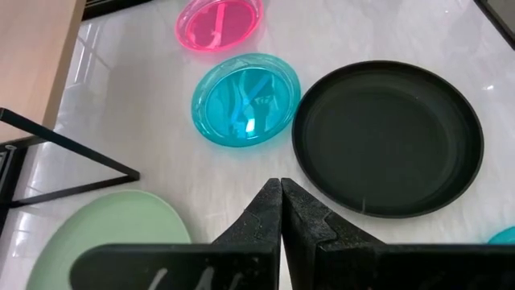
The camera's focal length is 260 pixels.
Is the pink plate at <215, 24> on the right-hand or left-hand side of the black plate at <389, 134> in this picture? left
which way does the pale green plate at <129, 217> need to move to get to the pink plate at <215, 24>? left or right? right
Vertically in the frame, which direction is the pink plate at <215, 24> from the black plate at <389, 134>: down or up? up
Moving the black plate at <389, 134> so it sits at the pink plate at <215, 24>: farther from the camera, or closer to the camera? farther
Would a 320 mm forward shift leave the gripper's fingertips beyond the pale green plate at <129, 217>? yes
